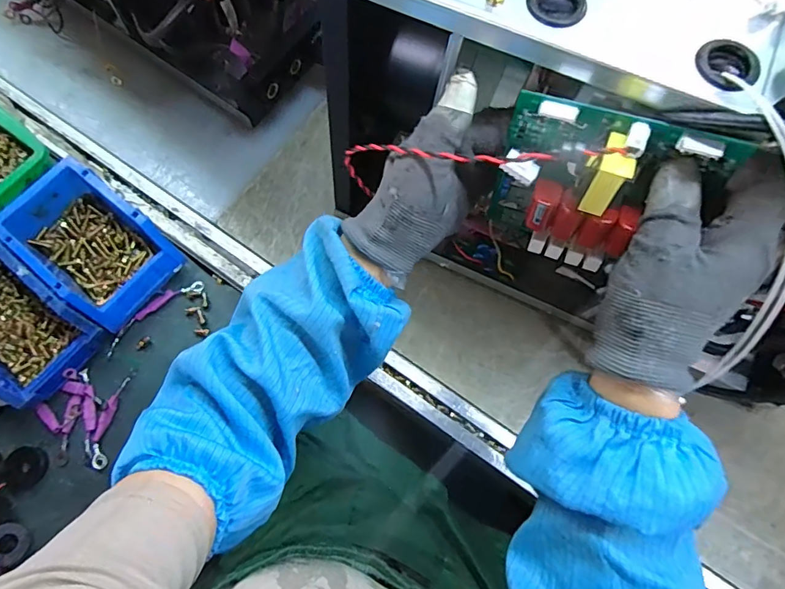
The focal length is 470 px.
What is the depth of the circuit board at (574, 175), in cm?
29.0
